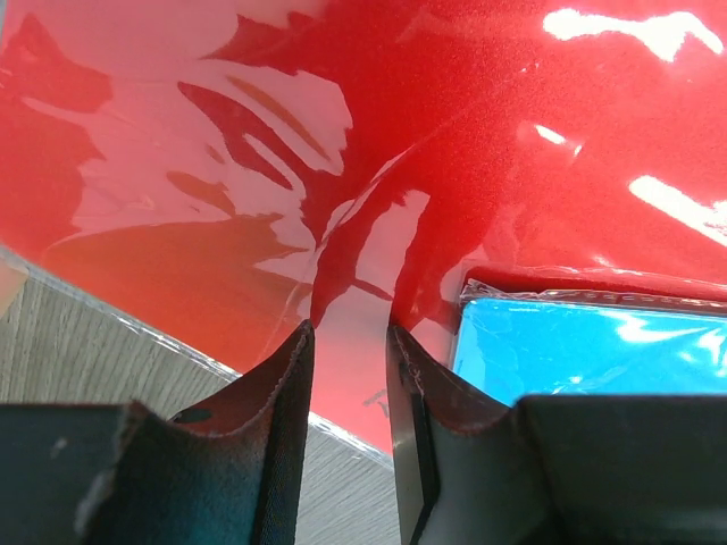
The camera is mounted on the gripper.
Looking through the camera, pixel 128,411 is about 3.3 cm away.
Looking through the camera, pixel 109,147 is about 12.3 cm away.
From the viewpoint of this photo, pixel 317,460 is 21.8 cm away.
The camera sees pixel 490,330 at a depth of 14.1 cm.
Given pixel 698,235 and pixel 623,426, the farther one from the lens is pixel 698,235.
